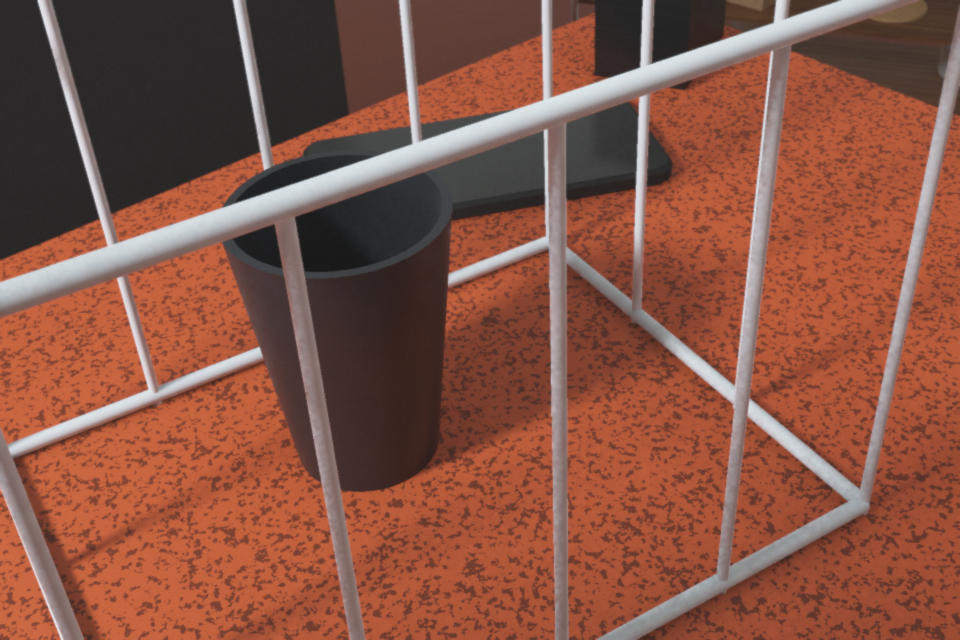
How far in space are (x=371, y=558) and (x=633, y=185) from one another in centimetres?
22.4

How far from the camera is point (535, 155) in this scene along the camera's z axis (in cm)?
53.5

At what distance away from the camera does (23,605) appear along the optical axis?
1.182ft

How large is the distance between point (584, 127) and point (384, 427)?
0.758ft

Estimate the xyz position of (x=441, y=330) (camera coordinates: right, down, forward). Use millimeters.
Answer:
(-12, 3, 369)

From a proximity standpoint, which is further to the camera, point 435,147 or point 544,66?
point 544,66

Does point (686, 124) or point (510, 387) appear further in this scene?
point (686, 124)

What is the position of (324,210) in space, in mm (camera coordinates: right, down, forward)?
(-49, -35, 385)

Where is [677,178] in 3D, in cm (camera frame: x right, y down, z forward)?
(8.6, -6.2, 53.0)

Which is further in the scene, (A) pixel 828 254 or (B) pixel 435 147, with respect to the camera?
(A) pixel 828 254

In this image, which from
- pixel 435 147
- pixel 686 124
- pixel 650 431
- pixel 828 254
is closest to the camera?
pixel 435 147

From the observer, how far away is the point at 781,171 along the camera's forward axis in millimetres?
531

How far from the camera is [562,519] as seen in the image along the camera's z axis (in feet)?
0.95

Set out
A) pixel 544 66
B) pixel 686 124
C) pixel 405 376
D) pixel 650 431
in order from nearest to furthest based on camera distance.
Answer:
pixel 405 376 < pixel 650 431 < pixel 544 66 < pixel 686 124

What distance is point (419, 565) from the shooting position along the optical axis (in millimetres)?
365

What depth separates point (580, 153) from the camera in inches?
21.06

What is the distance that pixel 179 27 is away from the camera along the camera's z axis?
90.2 centimetres

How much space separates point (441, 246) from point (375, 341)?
33 mm

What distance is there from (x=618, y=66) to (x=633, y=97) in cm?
38.1

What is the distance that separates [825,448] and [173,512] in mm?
211

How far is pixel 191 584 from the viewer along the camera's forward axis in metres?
0.36

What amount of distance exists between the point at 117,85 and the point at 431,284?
24.39 inches

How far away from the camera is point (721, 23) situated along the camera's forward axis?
628 millimetres
